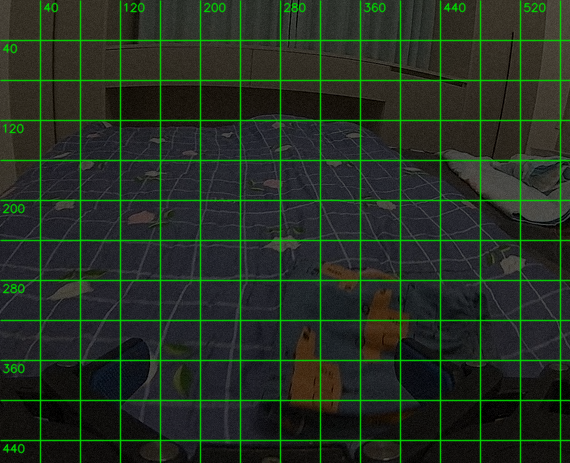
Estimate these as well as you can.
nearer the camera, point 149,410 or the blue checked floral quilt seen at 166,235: point 149,410
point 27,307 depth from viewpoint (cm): 33.8
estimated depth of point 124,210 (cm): 58.5
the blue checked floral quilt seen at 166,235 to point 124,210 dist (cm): 12.4
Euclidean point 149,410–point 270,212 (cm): 41.8
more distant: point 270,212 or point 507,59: point 507,59
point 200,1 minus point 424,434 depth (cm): 175.4
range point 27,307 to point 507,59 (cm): 228.9
